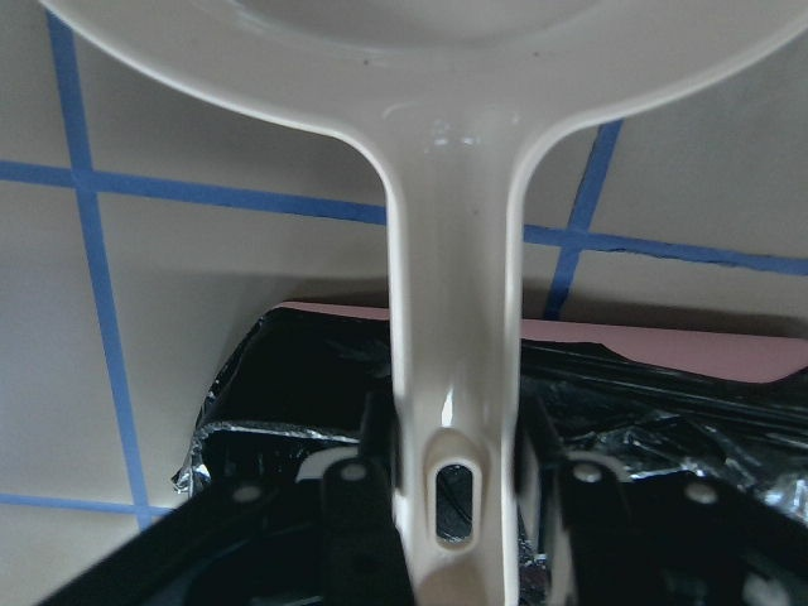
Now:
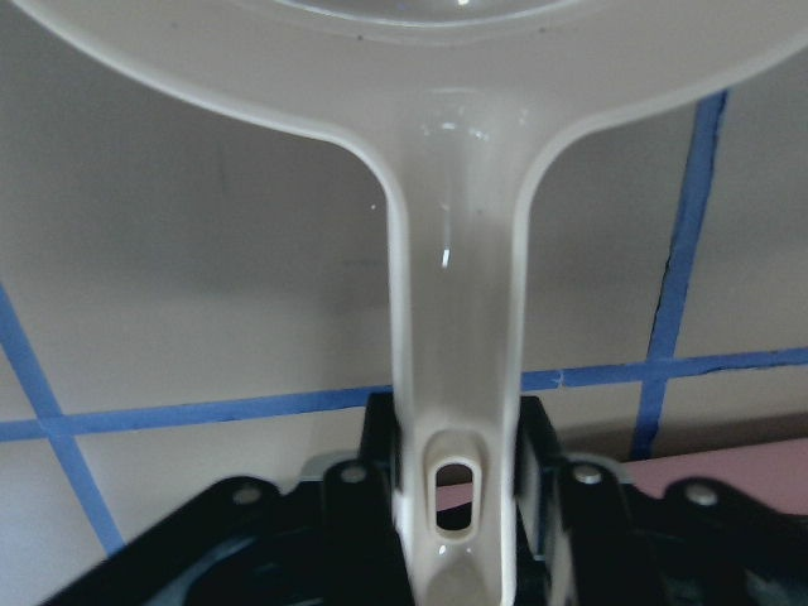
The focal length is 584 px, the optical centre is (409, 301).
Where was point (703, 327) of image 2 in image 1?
[615, 209]
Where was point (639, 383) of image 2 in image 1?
[558, 248]
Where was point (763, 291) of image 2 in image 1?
[667, 187]
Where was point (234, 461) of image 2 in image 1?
[222, 245]
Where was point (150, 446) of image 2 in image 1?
[158, 215]
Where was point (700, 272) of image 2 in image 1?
[619, 158]
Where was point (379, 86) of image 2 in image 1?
out of view
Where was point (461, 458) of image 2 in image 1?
moved
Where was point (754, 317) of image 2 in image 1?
[657, 209]
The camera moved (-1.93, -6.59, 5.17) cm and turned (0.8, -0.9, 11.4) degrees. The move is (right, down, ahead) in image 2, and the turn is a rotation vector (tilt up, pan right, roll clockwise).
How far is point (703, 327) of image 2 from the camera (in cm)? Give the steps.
Same point in image 1: (615, 209)
Lens distortion: small
With the camera's turn undone = (615, 209) rotated by (-0.8, 0.9, -11.4) degrees = (603, 177)
Shift in y = 177 - 327 = -150 px
Pixels from centre = 177 - 301 = -124 px
Depth = (focal length * move down - pixels from centre * move ahead) / shift = (584 * (-6.59) - (-124) * 5.17) / (-150) = (-3848.56 - (-641.08)) / (-150) = -3207.48 / (-150) = 21.4 cm
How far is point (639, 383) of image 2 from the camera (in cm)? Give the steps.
Same point in image 1: (558, 248)
Lens distortion: small
With the camera's turn undone = (558, 248) rotated by (-0.8, 0.9, -11.4) degrees = (555, 227)
Shift in y = 227 - 383 = -156 px
Pixels from centre = 227 - 301 = -74 px
Depth = (focal length * move down - pixels from centre * move ahead) / shift = (584 * (-6.59) - (-74) * 5.17) / (-156) = (-3848.56 - (-382.58)) / (-156) = -3465.98 / (-156) = 22.2 cm
